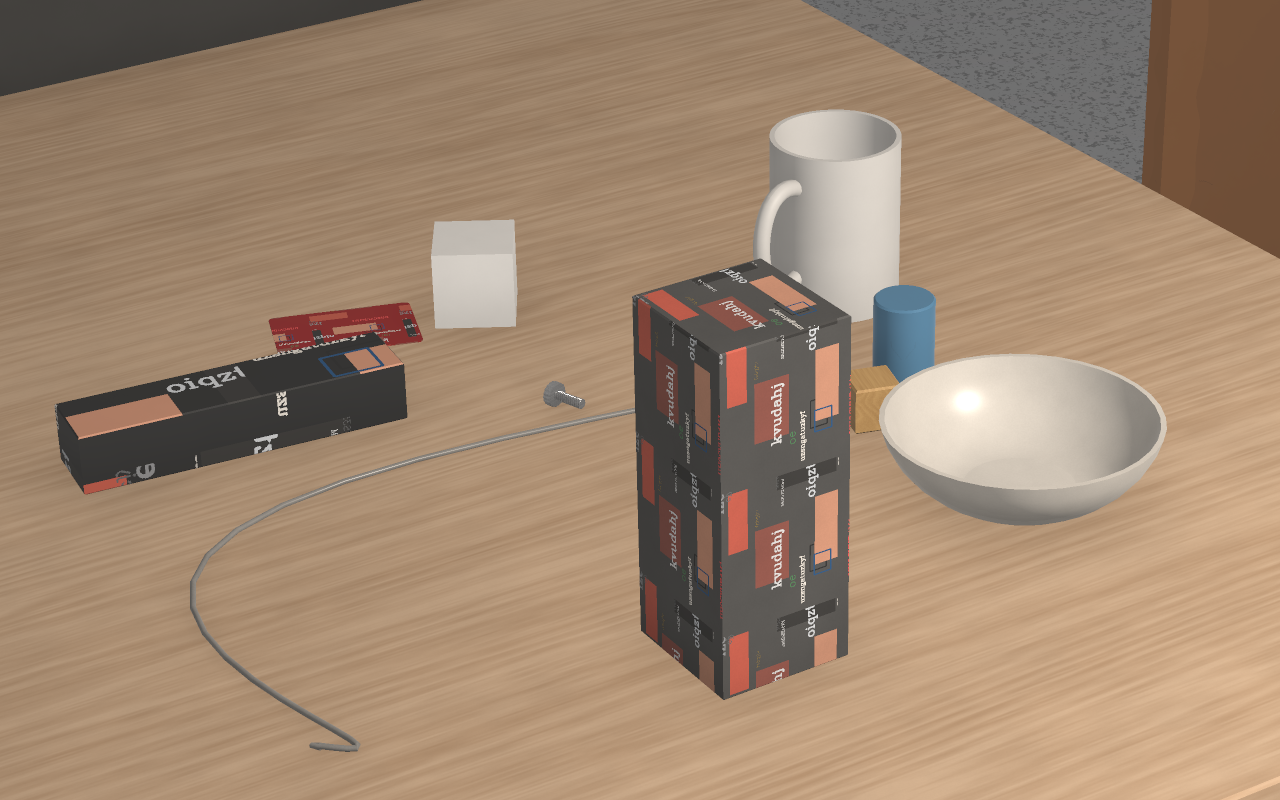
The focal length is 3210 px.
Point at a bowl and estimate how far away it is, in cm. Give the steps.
Pixel: (1022, 436)
Edge pixels: (885, 440), (1163, 440)
Apparent size = 1163 − 885 = 278 px
True size ≈ 14.7 cm
Distance from the camera = focal length × true size / apparent size = 3210 × 14.7 / 278 = 169.7 cm
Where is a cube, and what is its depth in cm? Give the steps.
Pixel: (474, 274)
Edge pixels: (472, 221), (475, 327)
Apparent size = √((475 − 472)² + (327 − 221)²) = 106 px
True size ≈ 6.5 cm
Distance from the camera = focal length × true size / apparent size = 3210 × 6.5 / 106 = 196.8 cm
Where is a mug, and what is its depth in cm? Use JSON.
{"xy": [834, 206], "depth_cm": 187.8}
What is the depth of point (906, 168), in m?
2.112
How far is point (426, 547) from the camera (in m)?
1.692
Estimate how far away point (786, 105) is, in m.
2.210
